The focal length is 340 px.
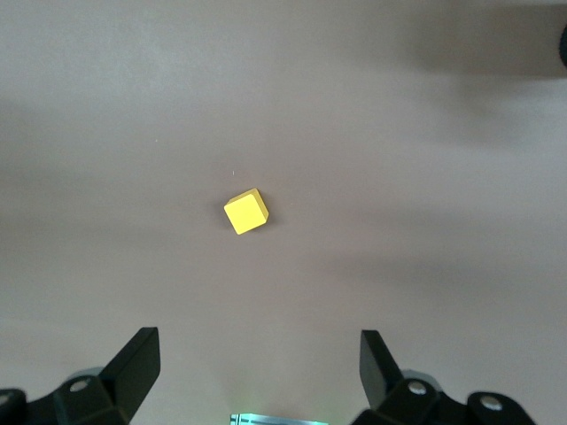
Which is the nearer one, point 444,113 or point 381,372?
point 381,372

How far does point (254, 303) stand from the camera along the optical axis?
0.611 meters

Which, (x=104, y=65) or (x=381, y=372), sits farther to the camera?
(x=104, y=65)

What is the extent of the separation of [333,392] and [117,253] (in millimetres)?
477

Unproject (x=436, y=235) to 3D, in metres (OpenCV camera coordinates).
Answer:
(0.249, 0.035, 0.565)

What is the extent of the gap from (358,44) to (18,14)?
1.658ft

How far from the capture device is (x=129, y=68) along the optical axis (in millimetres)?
519

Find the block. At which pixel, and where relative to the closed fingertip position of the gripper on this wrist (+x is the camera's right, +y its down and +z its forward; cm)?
(246, 212), offset (-4.8, -6.2, 35.2)

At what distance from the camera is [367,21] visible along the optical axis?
1.604 feet

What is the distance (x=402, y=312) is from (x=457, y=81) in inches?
15.24

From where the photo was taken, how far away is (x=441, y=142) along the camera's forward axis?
52.7cm

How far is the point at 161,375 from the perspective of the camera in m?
0.659

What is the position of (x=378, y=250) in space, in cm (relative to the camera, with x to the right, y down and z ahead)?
(15.6, 6.1, 57.6)

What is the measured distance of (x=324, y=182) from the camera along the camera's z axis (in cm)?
55.1

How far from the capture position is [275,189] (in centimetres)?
55.8

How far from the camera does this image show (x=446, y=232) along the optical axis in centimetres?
56.3

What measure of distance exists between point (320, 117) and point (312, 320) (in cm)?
35.2
